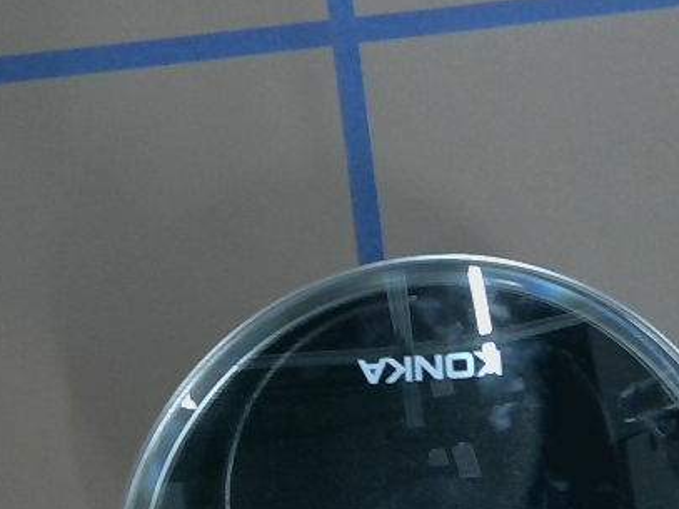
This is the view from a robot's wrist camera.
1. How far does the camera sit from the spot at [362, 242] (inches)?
Approx. 12 inches.
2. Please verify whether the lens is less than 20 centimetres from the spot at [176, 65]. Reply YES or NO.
NO.
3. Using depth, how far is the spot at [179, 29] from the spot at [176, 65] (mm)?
Approx. 14 millimetres.
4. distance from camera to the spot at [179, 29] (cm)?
Approx. 30 centimetres.
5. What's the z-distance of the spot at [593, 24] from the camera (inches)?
Approx. 12 inches.
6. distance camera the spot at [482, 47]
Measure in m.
Approx. 0.30 metres.
